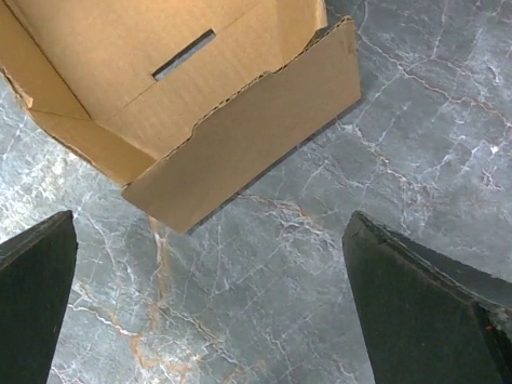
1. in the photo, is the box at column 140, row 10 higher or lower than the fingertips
higher
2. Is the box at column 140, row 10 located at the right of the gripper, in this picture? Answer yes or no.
no
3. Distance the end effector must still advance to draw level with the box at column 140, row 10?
around 85 millimeters
